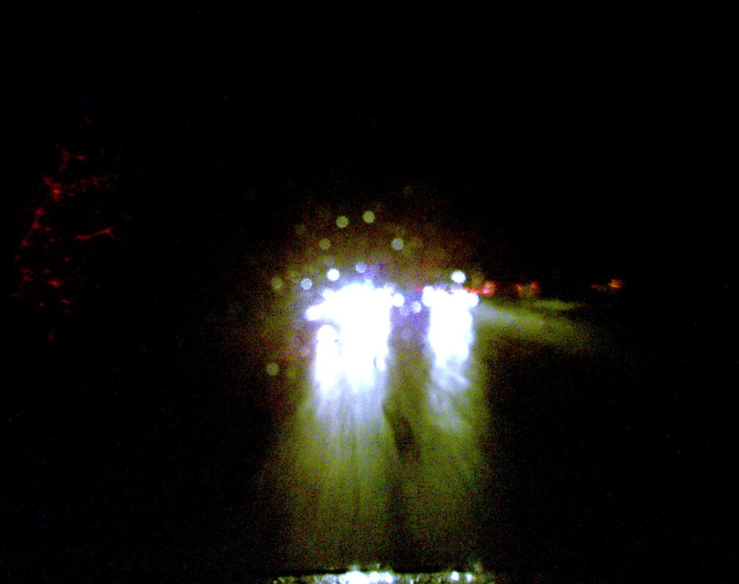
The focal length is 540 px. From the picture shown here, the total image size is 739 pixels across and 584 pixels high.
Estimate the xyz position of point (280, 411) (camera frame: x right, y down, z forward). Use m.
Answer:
(-1.27, 1.70, 7.64)

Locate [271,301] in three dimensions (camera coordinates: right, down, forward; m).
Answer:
(-8.77, 0.87, 47.86)

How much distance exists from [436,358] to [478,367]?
1.86 metres

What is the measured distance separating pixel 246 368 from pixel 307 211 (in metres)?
42.3

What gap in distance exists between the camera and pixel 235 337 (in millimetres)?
20051

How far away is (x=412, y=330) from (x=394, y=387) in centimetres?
1232

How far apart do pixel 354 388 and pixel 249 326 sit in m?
19.1

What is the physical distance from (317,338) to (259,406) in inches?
434

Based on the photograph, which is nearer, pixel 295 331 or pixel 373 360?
pixel 373 360

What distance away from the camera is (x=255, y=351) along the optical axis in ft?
50.7

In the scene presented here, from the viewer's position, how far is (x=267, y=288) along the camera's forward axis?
47044 mm

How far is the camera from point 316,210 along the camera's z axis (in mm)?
51910

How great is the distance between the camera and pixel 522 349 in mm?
14036

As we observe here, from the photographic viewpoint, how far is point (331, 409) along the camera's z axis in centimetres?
766

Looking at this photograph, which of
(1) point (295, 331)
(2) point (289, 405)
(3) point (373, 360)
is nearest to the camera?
(2) point (289, 405)

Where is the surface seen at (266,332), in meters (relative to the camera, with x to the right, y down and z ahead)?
(-4.33, 1.71, 22.68)

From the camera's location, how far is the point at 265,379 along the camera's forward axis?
34.6 feet

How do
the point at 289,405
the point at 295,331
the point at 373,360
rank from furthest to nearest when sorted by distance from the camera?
the point at 295,331 → the point at 373,360 → the point at 289,405

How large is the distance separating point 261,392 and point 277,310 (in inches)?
1356

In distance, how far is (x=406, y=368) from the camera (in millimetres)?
11408

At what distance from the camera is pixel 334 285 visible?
28926 mm
